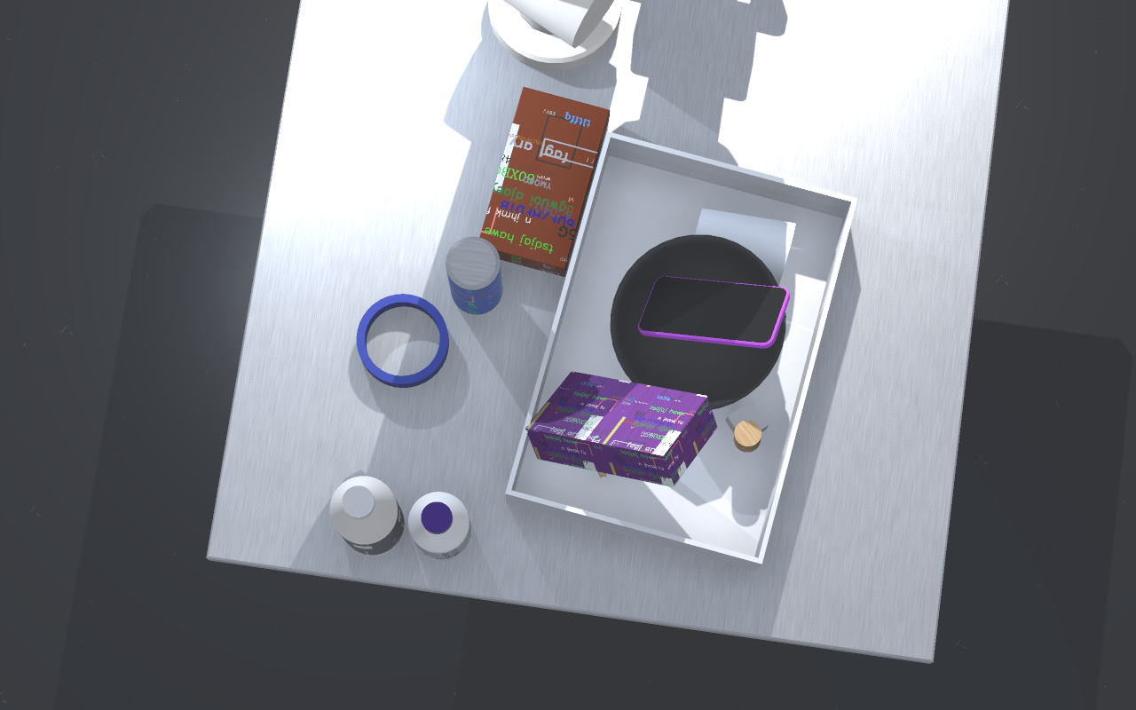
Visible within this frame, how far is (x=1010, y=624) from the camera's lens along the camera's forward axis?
326.6 centimetres

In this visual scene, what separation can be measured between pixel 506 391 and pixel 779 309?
29.7 centimetres

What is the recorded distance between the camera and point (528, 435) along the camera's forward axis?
95.46 inches

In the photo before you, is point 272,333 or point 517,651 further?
point 517,651

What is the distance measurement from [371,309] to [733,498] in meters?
0.413

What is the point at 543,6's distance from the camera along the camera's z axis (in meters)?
2.427

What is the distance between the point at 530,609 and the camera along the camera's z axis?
3.265 m

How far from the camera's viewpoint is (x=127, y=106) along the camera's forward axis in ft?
11.100

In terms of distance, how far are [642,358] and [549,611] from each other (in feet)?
2.807

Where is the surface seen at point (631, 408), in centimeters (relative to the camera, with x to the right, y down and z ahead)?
(6.2, 5.2, 239.6)

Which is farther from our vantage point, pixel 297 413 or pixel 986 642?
pixel 986 642

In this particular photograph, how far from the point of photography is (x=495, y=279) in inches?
94.35

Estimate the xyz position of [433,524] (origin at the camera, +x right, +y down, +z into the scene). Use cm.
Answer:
(-12.8, 16.2, 234.9)

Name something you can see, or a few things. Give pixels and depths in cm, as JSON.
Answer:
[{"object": "box", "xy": [544, 180], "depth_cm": 250.3}]

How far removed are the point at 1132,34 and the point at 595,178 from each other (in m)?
1.238

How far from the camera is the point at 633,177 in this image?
8.335 ft

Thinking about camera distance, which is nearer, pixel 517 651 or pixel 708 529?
pixel 708 529

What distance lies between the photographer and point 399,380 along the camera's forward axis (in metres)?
2.480
